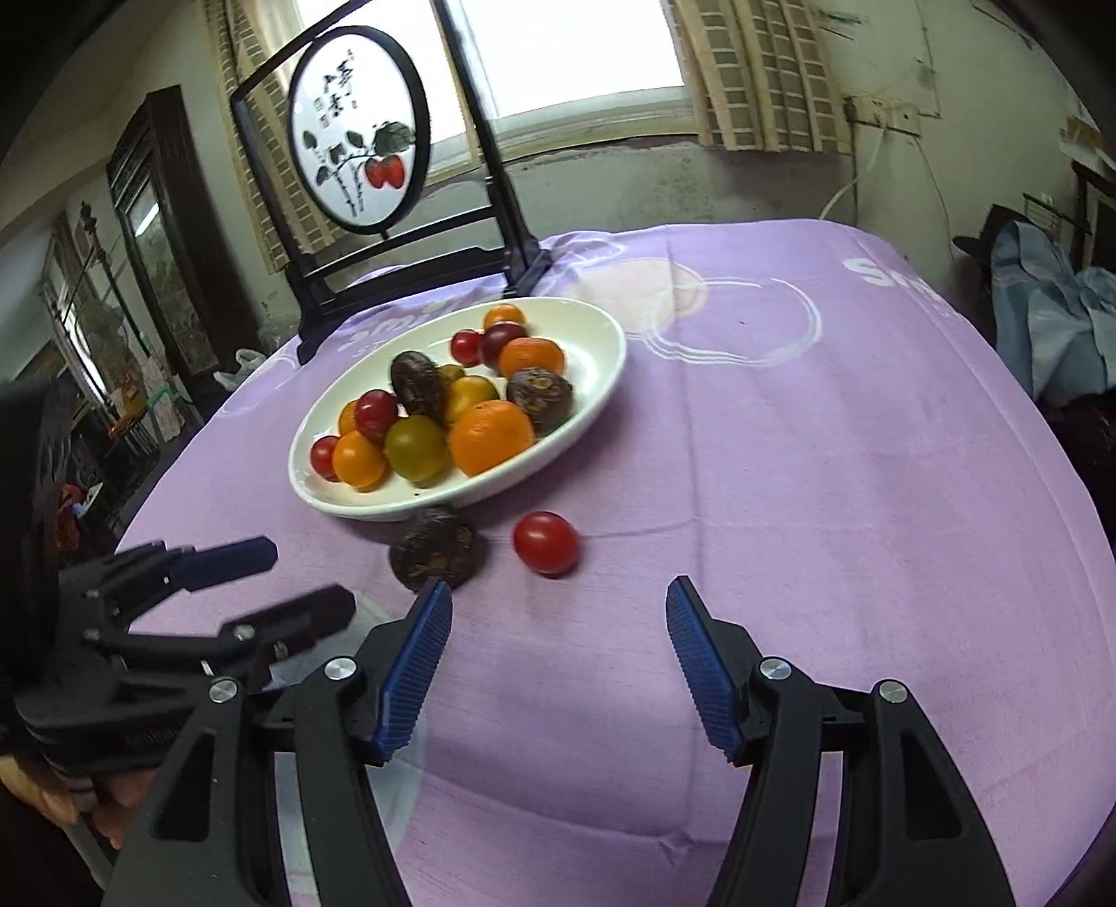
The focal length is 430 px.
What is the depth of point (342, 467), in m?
0.248
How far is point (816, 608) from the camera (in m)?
0.146
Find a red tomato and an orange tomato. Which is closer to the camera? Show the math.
Red tomato: pixel (544, 540), depth ≈ 18.6 cm
Orange tomato: pixel (521, 354), depth ≈ 27.5 cm
Comparison: 18.6 < 27.5
Closer: red tomato
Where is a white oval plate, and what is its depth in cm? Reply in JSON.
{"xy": [591, 338], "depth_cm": 30.8}
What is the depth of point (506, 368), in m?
0.282
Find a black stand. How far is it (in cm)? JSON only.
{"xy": [517, 259], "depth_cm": 43.3}
